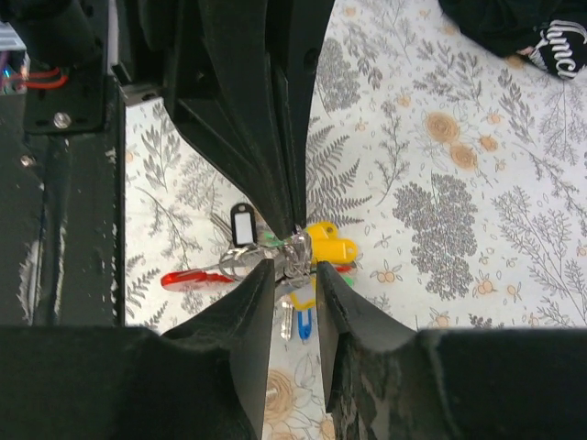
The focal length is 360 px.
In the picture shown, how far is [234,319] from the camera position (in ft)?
0.28

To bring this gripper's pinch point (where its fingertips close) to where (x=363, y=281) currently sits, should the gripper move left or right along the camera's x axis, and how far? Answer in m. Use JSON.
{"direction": "right", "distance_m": 0.061}

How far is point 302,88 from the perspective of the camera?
13.7 centimetres

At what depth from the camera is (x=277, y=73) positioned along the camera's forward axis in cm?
13.0

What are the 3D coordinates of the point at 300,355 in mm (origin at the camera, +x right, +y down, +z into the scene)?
(3, 108, 295)

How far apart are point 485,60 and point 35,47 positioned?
493mm

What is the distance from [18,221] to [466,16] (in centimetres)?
52.7

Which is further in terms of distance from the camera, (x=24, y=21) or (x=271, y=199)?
(x=24, y=21)

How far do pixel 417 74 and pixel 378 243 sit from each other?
0.22 meters

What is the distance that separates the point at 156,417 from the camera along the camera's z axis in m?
0.04

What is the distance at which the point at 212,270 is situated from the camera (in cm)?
30.9

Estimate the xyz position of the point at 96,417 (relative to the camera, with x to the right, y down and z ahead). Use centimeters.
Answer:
(-1.7, 1.6, 3.0)

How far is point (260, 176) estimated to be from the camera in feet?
0.51

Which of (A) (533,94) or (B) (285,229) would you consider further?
(A) (533,94)

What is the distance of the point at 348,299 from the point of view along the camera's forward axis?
9.9cm

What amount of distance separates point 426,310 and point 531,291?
0.11 meters

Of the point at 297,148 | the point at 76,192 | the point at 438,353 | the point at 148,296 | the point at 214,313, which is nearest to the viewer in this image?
the point at 438,353

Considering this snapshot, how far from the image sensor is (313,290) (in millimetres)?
313

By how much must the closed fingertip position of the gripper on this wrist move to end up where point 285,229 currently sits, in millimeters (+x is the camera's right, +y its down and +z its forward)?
(-4, -16, 17)

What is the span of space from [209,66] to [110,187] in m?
0.23

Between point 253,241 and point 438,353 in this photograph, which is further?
point 253,241

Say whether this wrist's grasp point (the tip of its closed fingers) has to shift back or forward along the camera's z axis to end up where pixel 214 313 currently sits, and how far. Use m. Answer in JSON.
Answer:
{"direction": "back", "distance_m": 0.060}

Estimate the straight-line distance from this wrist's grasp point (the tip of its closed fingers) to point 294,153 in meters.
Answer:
0.05

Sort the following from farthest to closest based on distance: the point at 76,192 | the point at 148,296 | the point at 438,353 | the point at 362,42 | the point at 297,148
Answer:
the point at 362,42, the point at 76,192, the point at 148,296, the point at 297,148, the point at 438,353

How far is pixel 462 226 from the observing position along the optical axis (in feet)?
1.16

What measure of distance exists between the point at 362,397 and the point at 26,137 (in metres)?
0.40

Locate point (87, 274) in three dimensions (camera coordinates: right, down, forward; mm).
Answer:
(-175, 42, 298)
